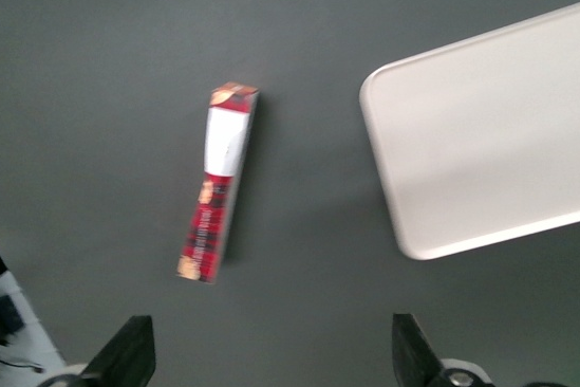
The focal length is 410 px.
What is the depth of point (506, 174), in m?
0.49
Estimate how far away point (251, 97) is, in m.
0.42
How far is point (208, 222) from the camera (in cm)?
43.6
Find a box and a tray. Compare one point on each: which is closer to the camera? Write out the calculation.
Box: at (220, 184), depth ≈ 42.4 cm
Tray: at (518, 126), depth ≈ 47.0 cm
Compare the depths: 42.4 < 47.0
Closer to the camera: box
